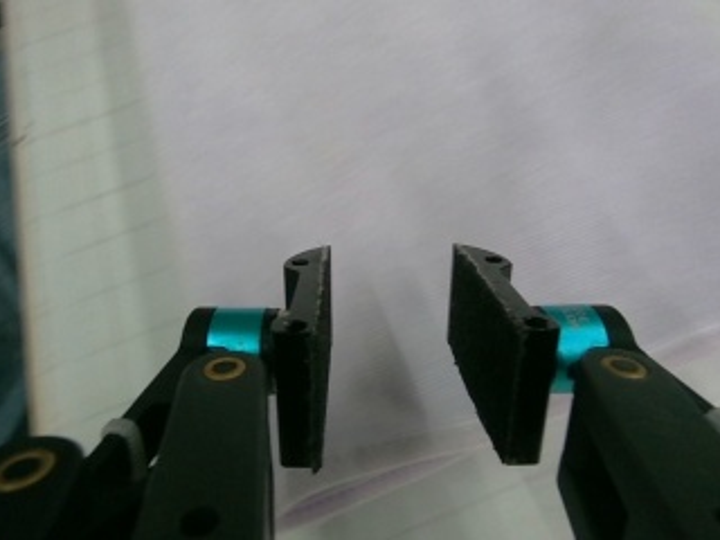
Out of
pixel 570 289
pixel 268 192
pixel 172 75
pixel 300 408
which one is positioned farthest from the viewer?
pixel 172 75

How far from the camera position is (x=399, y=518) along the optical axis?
0.12m

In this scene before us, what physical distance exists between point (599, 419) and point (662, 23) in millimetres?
185

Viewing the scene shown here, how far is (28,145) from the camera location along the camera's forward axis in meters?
0.18

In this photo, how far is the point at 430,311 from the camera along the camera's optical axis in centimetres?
14.2

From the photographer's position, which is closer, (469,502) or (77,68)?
(469,502)

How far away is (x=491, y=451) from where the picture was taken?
0.12 metres

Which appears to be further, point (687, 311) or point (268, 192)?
point (268, 192)

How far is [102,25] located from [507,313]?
0.727 feet

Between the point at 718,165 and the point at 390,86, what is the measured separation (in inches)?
4.34

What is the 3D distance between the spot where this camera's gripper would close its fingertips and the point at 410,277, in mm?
36

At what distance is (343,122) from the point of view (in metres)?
0.18

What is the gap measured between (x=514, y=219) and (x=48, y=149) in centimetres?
17.1

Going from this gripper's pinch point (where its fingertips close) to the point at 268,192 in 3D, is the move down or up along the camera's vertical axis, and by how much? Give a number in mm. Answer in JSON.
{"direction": "up", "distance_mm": 33}

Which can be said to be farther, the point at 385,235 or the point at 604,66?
the point at 604,66

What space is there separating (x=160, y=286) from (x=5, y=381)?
161 millimetres

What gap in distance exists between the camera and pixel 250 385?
6.4cm

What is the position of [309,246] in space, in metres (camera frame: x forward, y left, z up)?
(0.154, 0.016, 0.007)

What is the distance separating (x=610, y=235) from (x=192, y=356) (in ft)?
0.42

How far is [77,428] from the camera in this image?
0.13 metres

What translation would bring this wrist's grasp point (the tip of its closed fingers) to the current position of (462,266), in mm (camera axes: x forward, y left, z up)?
(-13, -16, 7)

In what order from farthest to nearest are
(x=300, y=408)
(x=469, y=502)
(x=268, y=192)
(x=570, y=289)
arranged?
(x=268, y=192), (x=570, y=289), (x=469, y=502), (x=300, y=408)

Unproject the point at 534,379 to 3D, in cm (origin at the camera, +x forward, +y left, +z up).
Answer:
(7.5, -2.6, -1.7)

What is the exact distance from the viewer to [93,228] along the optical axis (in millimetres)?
163

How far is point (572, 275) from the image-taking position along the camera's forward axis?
14.4 centimetres

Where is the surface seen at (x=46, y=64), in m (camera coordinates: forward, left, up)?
(0.201, 0.133, 0.088)

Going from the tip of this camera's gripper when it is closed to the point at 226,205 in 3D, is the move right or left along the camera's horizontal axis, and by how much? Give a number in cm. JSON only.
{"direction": "left", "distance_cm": 5.0}
